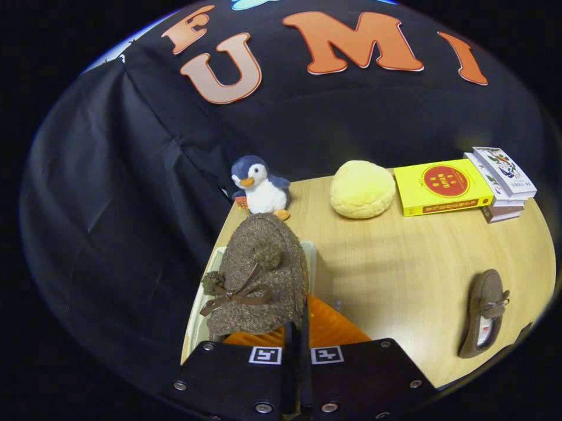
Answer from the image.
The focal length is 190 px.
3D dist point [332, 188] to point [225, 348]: 452 mm.
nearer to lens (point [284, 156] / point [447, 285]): Point [447, 285].
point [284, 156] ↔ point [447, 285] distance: 722 mm.
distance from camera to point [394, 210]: 441 mm.
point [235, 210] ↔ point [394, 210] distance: 532 mm.
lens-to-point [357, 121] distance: 523 mm.
